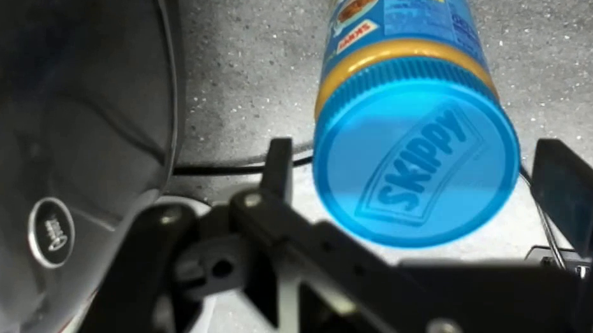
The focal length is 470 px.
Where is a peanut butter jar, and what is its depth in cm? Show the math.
Location: (407, 2)
Edges: (314, 131), (488, 68)
Apparent span = sqrt((488 - 314)^2 + (131 - 68)^2) = 185 px
Physical span: about 6.9 cm
Distance from the camera = focal length * physical span / apparent span = 470 * 6.9 / 185 = 17.5 cm
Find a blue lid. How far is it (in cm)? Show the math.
Location: (416, 167)
Edges: (314, 152), (519, 152)
Apparent span = 519 - 314 = 205 px
Physical span: about 7.0 cm
Distance from the camera = focal length * physical span / apparent span = 470 * 7.0 / 205 = 16.0 cm
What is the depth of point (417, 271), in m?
0.093
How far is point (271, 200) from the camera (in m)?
0.116
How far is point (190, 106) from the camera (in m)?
0.330
